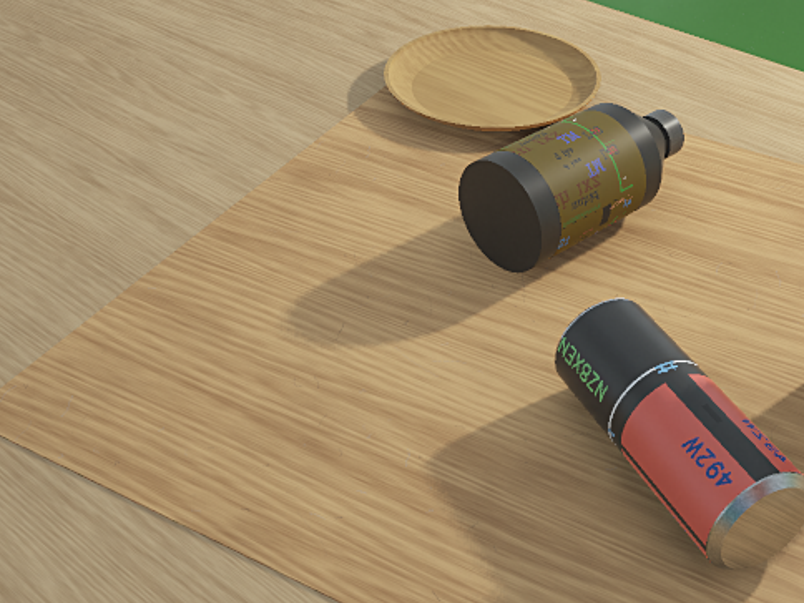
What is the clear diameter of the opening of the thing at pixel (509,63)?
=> Roughly 148 millimetres
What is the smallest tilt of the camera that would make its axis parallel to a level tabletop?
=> Roughly 39°
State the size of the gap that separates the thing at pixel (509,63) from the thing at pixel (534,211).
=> Roughly 52 millimetres
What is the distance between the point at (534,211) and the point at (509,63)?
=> Roughly 268 millimetres
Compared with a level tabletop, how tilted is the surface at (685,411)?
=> Roughly 18°
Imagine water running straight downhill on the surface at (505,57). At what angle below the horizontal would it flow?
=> Roughly 2°
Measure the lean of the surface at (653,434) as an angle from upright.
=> Roughly 35°
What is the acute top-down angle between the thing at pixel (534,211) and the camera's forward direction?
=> Roughly 51°
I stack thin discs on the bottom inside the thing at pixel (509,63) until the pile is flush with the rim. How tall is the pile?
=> Roughly 11 millimetres
